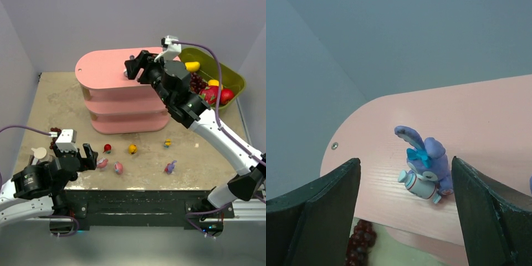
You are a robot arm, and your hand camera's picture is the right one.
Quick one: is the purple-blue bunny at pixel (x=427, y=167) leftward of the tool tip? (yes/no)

no

